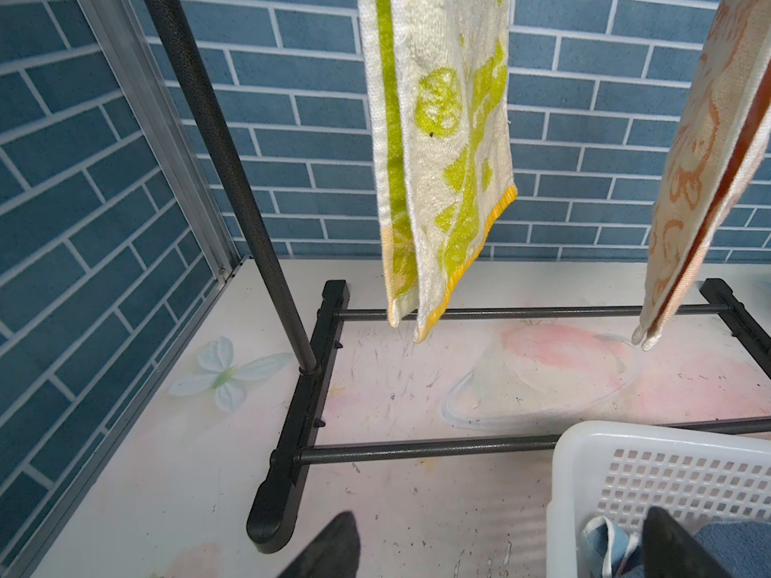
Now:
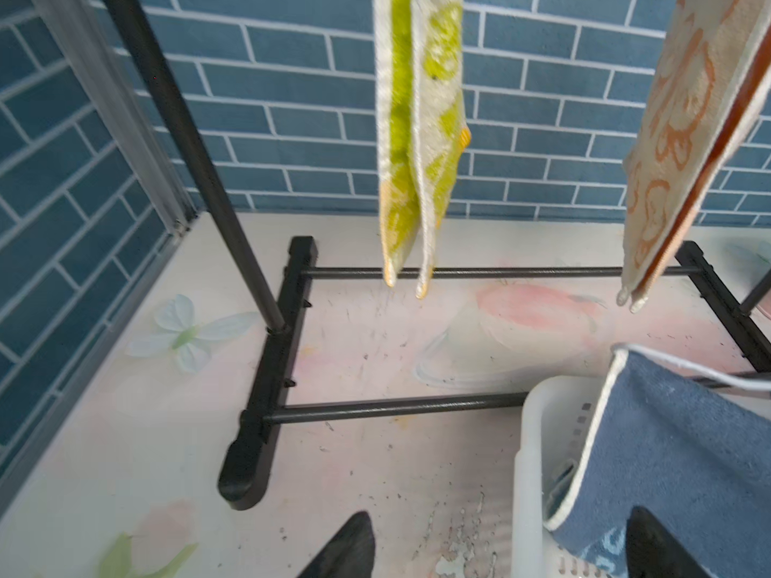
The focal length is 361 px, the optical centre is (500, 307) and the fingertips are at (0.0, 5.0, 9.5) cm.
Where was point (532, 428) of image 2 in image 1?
[563, 477]
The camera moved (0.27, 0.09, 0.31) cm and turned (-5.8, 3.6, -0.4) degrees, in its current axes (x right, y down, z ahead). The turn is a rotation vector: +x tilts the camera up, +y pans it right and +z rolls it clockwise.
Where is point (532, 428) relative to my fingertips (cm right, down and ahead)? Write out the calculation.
In image 1: (563, 477)
Lens distortion: small
With the camera's turn undone = (563, 477) rotated by (5.8, -3.6, 0.4) degrees = (537, 433)
Shift in x = 537 - 532 = 5 px, too small to triangulate
Depth ≈ 24.3 cm
Right of the camera ≈ 2.1 cm
Down from the camera ≈ 7.6 cm
Offset = (right, down, depth) - fingertips = (2.1, 7.6, 24.3) - (0.0, 5.0, 9.5) = (2.1, 2.6, 14.8) cm
Between the fingers? no
